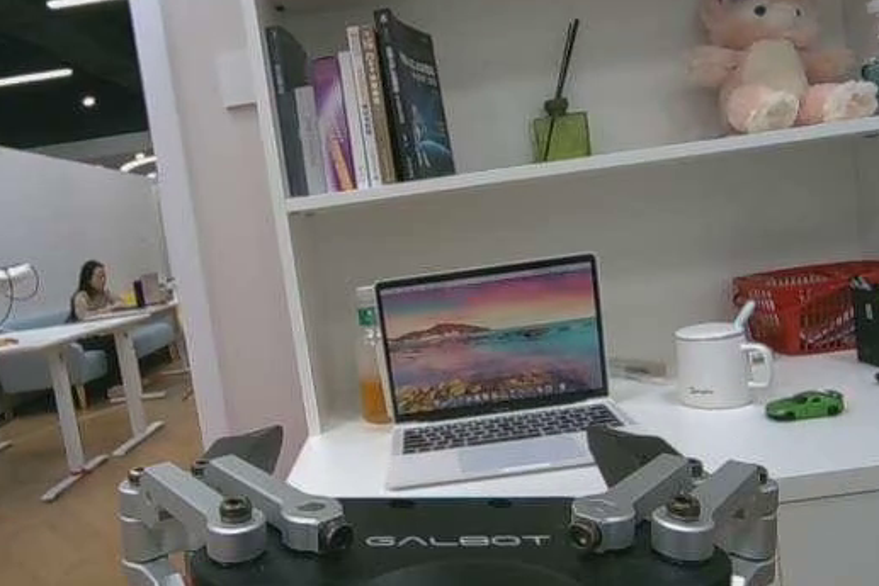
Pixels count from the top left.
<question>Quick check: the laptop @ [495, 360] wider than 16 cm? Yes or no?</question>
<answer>yes</answer>
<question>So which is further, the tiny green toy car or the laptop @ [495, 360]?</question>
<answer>the laptop</answer>
